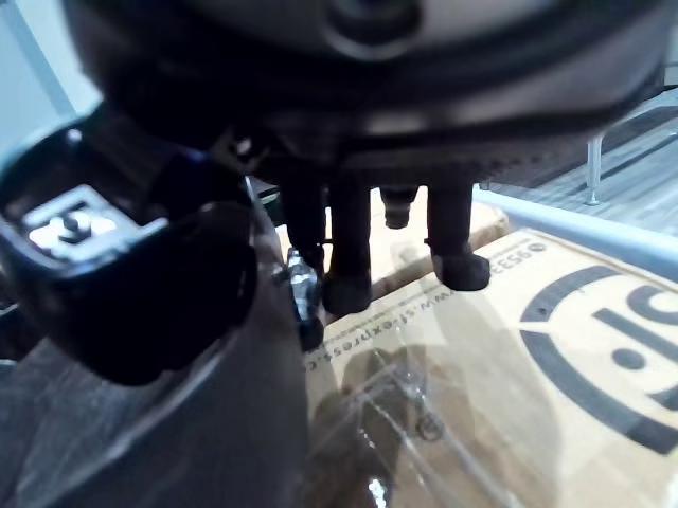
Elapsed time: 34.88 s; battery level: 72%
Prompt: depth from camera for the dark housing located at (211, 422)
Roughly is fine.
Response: 7cm

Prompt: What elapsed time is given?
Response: The elapsed time is 34.88 s.

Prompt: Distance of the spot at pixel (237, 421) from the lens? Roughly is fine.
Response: 8cm

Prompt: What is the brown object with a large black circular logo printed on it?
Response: A cardboard box

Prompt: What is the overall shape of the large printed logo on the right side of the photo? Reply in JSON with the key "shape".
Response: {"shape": "circle"}

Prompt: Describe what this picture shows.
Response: A close-up view past dark robotic gripper hardware shows cardboard packaging with black printing and clear tape, with a grey floor in the background.

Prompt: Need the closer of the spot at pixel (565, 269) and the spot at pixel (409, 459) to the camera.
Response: the spot at pixel (409, 459)

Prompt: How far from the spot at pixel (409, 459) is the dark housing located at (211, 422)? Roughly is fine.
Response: 6cm

